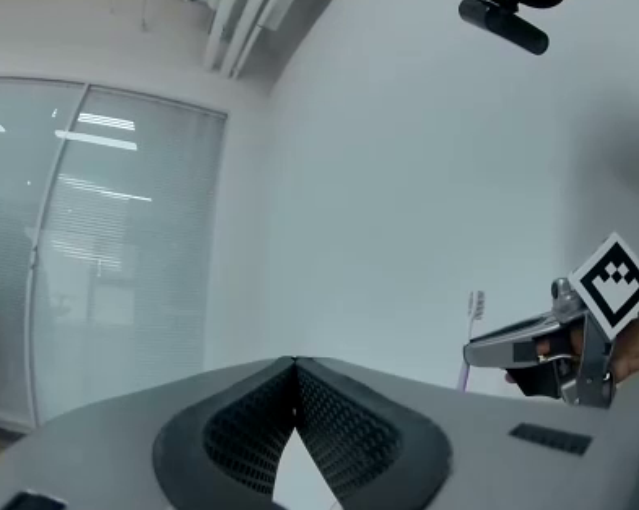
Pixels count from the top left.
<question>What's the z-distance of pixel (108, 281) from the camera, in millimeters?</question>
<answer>Its depth is about 1146 millimeters.</answer>
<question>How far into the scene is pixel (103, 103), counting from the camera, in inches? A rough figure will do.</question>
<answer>Somewhere near 44 inches.</answer>
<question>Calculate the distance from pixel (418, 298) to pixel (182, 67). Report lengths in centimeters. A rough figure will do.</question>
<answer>It's about 219 centimeters.</answer>
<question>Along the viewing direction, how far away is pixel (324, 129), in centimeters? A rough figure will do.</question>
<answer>Approximately 99 centimeters.</answer>
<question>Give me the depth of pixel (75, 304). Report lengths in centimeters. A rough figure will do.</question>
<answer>102 centimeters, roughly.</answer>
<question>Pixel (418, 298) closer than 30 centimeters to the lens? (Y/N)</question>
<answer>N.</answer>
